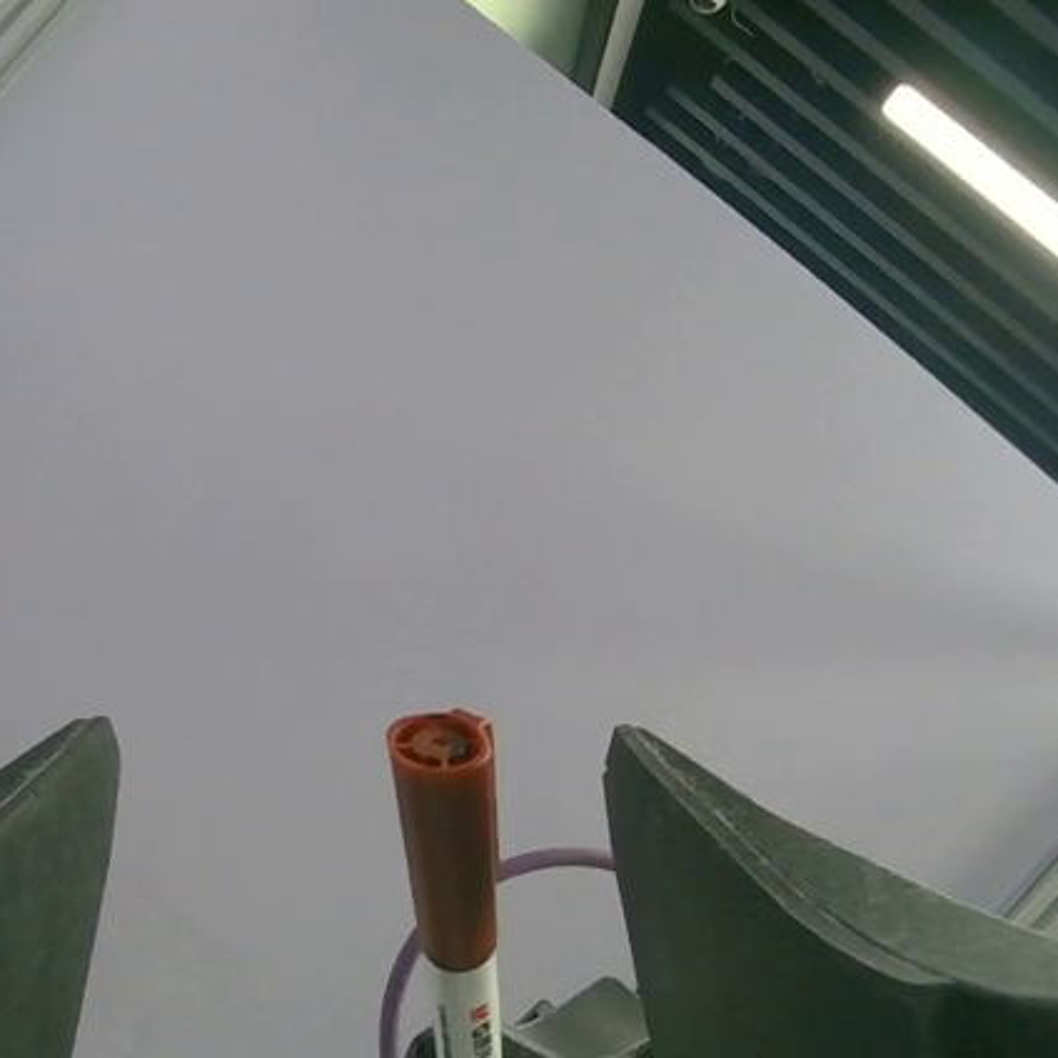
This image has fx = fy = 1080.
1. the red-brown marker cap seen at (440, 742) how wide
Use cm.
I'd say 1.1 cm.
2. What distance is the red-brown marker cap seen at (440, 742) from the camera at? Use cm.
Close to 12.8 cm.
